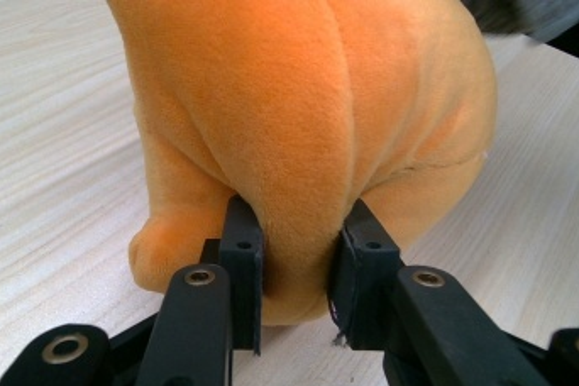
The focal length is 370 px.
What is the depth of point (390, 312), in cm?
7.3
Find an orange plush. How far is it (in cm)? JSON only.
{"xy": [315, 102], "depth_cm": 7.0}
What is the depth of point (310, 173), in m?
0.074
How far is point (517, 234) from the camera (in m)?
0.189
